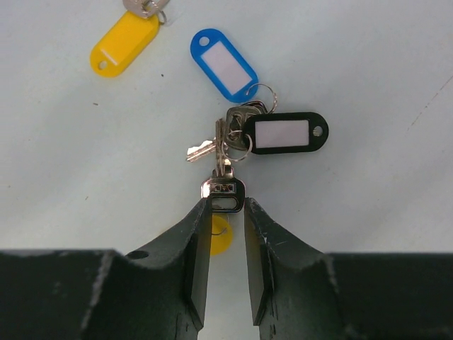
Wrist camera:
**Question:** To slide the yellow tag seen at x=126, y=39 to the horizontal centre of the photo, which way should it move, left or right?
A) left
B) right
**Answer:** B)

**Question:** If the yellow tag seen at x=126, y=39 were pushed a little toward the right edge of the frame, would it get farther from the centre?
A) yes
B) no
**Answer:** B)

